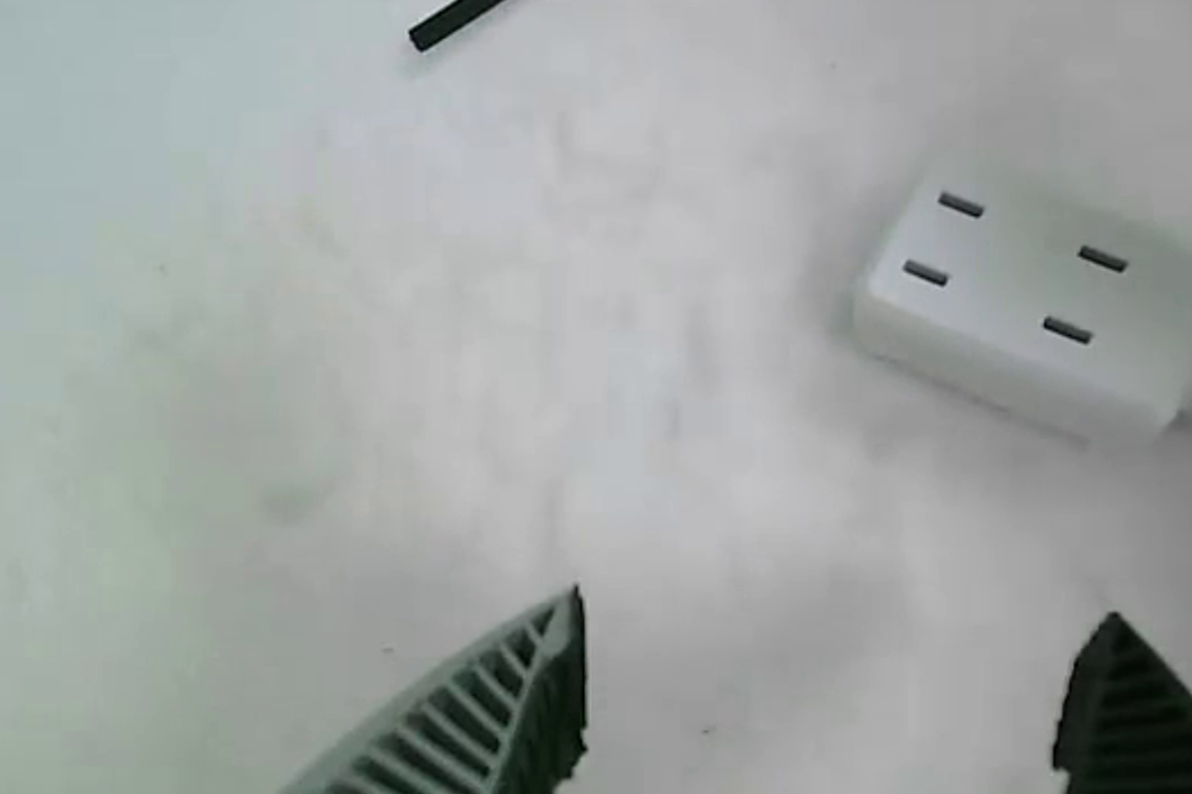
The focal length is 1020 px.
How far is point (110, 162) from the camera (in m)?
0.223
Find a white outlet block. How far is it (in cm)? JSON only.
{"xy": [1043, 308], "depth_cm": 16.4}
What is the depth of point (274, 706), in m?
0.182
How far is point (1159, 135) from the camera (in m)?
0.169
